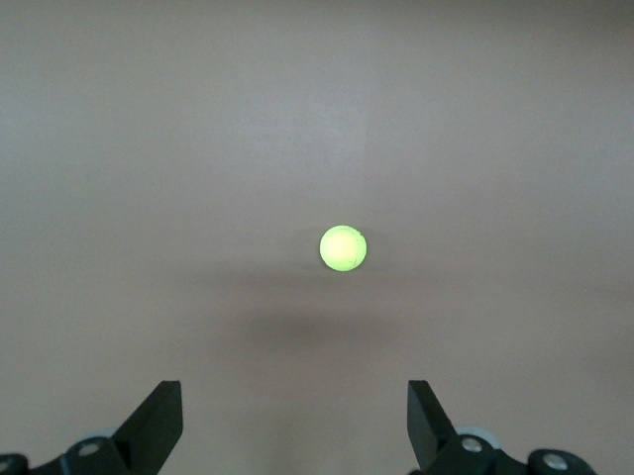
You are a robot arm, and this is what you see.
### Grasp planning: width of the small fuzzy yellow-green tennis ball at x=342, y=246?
2.5 inches.

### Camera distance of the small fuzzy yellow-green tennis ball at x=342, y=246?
20.9 inches.

